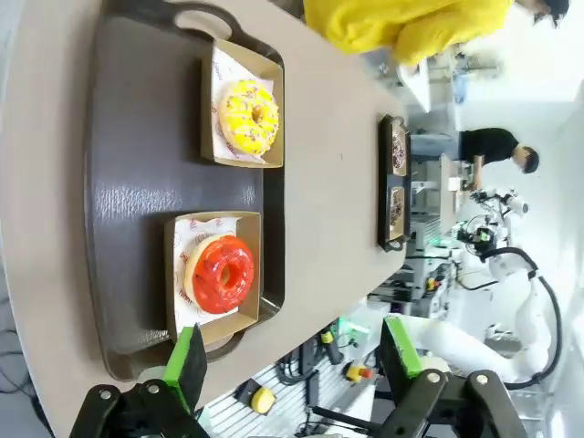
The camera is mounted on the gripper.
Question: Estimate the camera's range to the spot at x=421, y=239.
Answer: about 2.449 m

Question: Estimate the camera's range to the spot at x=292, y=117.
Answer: about 0.523 m

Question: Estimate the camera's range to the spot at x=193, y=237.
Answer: about 0.360 m

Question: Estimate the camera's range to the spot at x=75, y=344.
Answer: about 0.246 m

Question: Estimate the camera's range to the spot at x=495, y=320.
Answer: about 3.343 m

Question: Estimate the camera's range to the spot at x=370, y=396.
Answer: about 1.312 m

